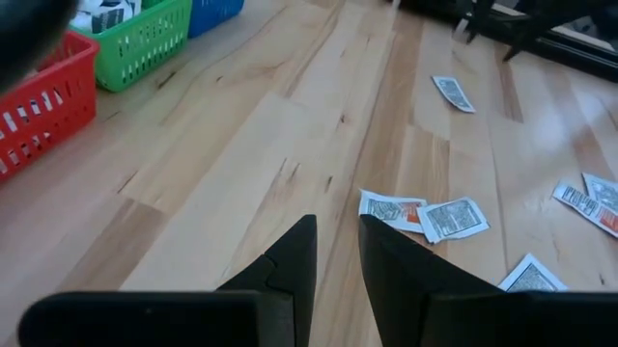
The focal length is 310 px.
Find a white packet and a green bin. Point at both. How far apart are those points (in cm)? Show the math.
White packet: pixel (393, 208), depth ~ 22.8 cm
Green bin: pixel (145, 40), depth ~ 23.6 cm
Offset across the image ~ 22.6 cm
Depth offset = 23.6 - 22.8 = 0.8 cm
Straight-line distance = sqrt(offset across the image**2 + depth offset**2) = sqrt(22.6**2 + 0.8**2) = 22.6 cm
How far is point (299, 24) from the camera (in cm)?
38.1
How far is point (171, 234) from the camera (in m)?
0.18
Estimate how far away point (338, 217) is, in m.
0.21
